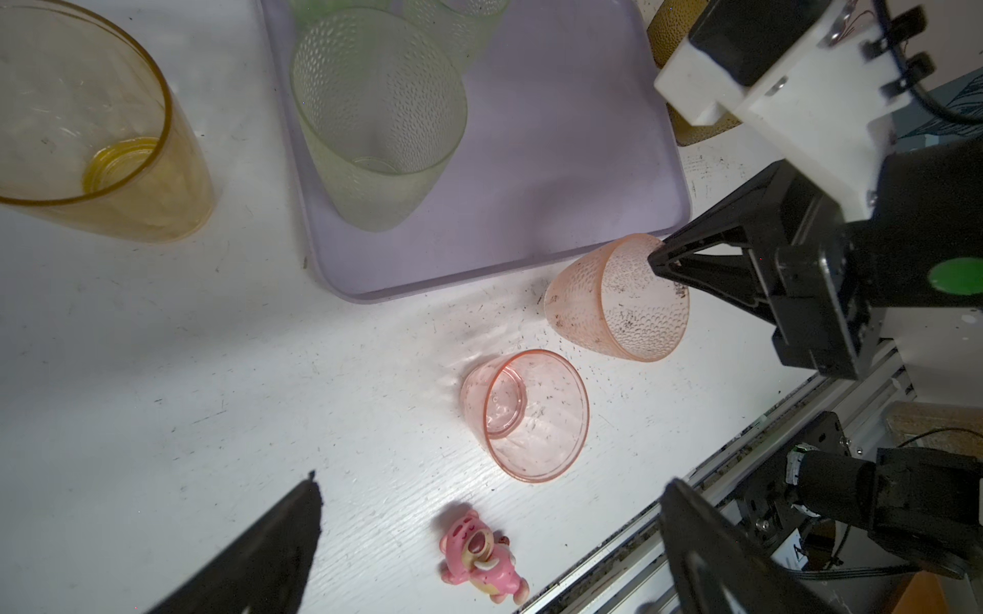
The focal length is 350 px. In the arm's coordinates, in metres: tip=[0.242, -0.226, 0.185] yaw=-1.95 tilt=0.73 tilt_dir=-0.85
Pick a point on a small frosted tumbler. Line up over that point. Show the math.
Small frosted tumbler: at (524, 395)
Going straight down, the gripper lands at: (396, 415)
Error right in the image ≈ 0.101 m
Error up in the image ≈ 0.010 m
Image right, in the arm's axes = (cos(yaw), sin(yaw)) = (cos(-1.95), sin(-1.95)) = (-0.370, -0.929)
Image up, in the arm's axes = (-sin(yaw), cos(yaw)) = (0.929, -0.370)
Move = error right × image right + error up × image up = 0.101 × (-0.370, -0.929) + 0.010 × (0.929, -0.370) = (-0.028, -0.098) m
New position = tip + move = (0.242, -0.226) + (-0.028, -0.098) = (0.214, -0.324) m
Length of the move = √((-0.028)² + (-0.098)²) = 0.102 m
Lined up before the move (within 0.02 m)? 0.102 ≥ 0.02, so no
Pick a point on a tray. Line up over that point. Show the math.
Tray: at (561, 175)
Going straight down, the gripper lands at: (396, 415)
Error right in the image ≈ 0.144 m
Error up in the image ≈ 0.200 m
Image right, in the arm's axes = (cos(yaw), sin(yaw)) = (cos(-1.95), sin(-1.95)) = (-0.370, -0.929)
Image up, in the arm's axes = (-sin(yaw), cos(yaw)) = (0.929, -0.370)
Move = error right × image right + error up × image up = 0.144 × (-0.370, -0.929) + 0.200 × (0.929, -0.370) = (0.133, -0.208) m
New position = tip + move = (0.242, -0.226) + (0.133, -0.208) = (0.375, -0.434) m
Length of the move = √(0.133² + (-0.208)²) = 0.247 m
Lined up before the move (within 0.02 m)? 0.247 ≥ 0.02, so no
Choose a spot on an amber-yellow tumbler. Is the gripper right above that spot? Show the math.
Amber-yellow tumbler: at (104, 169)
Going straight down, the gripper lands at: (396, 415)
Error right in the image ≈ -0.177 m
Error up in the image ≈ 0.144 m
Image right, in the arm's axes = (cos(yaw), sin(yaw)) = (cos(-1.95), sin(-1.95)) = (-0.370, -0.929)
Image up, in the arm's axes = (-sin(yaw), cos(yaw)) = (0.929, -0.370)
Move = error right × image right + error up × image up = -0.177 × (-0.370, -0.929) + 0.144 × (0.929, -0.370) = (0.199, 0.111) m
New position = tip + move = (0.242, -0.226) + (0.199, 0.111) = (0.441, -0.115) m
Length of the move = √(0.199² + 0.111²) = 0.228 m
Lined up (within 0.02 m)? 0.228 ≥ 0.02, so no
